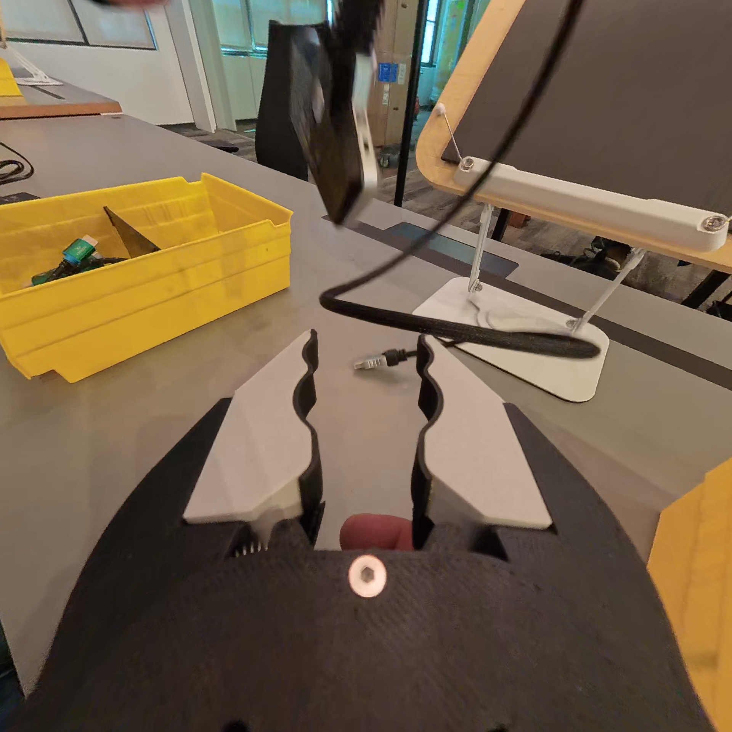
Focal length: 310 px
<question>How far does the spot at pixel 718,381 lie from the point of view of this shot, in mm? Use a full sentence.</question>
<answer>The estimated depth of the spot at pixel 718,381 from the camera is 364 millimetres.</answer>
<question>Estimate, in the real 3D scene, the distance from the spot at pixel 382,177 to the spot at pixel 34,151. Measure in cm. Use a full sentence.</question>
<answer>Measured point to point, the spot at pixel 382,177 and the spot at pixel 34,151 are 302.0 centimetres apart.</answer>
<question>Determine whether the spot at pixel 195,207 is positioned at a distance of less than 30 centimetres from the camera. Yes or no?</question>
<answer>no</answer>
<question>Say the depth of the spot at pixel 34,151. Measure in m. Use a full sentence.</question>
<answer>The camera is separated from the spot at pixel 34,151 by 0.857 metres.</answer>
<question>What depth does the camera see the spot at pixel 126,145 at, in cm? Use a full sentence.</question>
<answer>The range from the camera to the spot at pixel 126,145 is 97.2 centimetres.</answer>
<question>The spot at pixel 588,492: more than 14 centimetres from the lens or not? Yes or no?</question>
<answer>no</answer>
